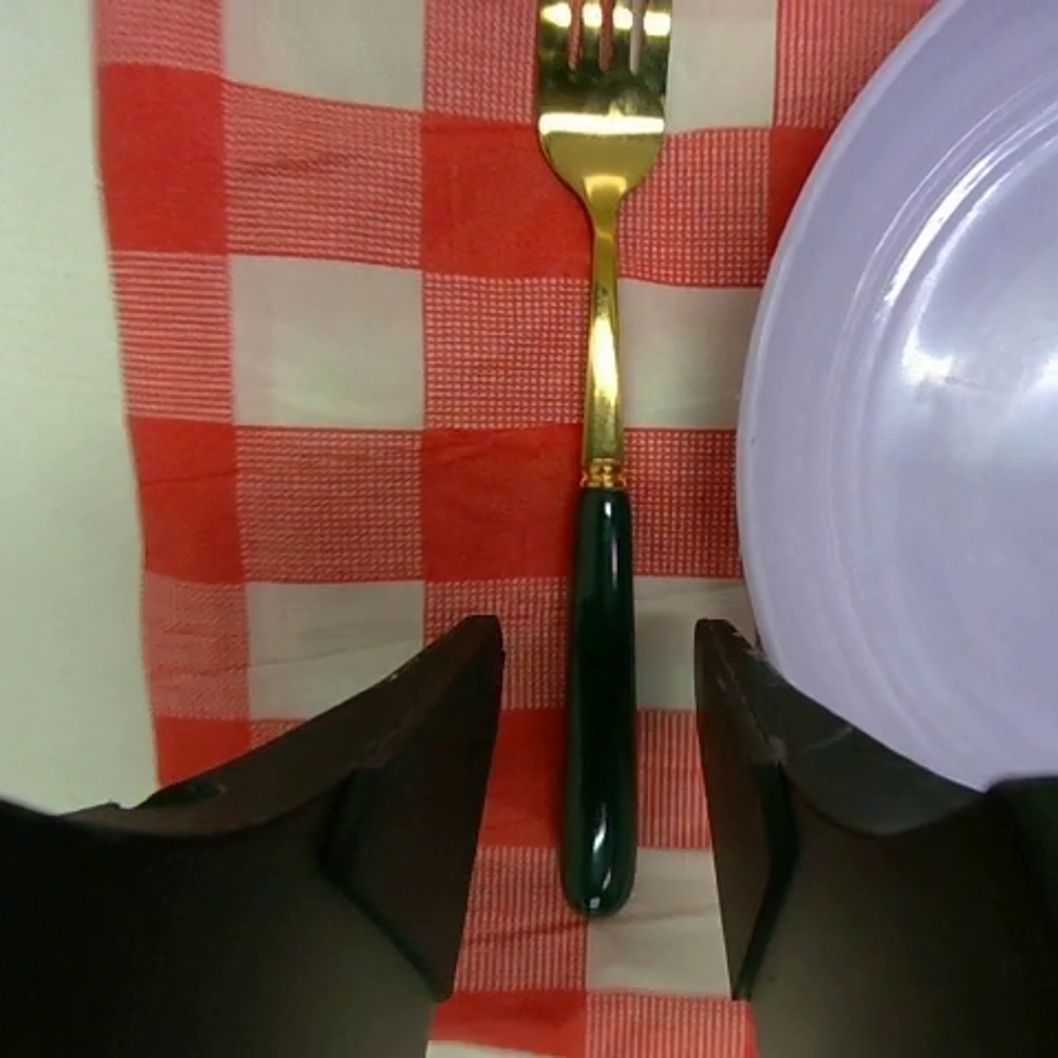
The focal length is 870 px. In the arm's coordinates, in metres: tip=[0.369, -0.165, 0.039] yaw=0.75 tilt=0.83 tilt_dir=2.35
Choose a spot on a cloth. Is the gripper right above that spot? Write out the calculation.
Cloth: pixel (351, 241)
Going straight down, the gripper lands at: (612, 628)
Offset right in the image ≈ -0.042 m
Offset up in the image ≈ 0.066 m
Image right, in the arm's axes = (cos(yaw), sin(yaw)) = (cos(0.75), sin(0.75)) = (0.732, 0.682)
Image up, in the arm's axes = (-sin(yaw), cos(yaw)) = (-0.682, 0.732)
Move = offset right × image right + offset up × image up = -0.042 × (0.732, 0.682) + 0.066 × (-0.682, 0.732) = (-0.076, 0.020) m
New position = tip + move = (0.369, -0.165) + (-0.076, 0.020) = (0.293, -0.145) m
Distance to move = √((-0.076)² + 0.020²) = 0.079 m
Lined up (within 0.02 m)? 0.079 ≥ 0.02, so no
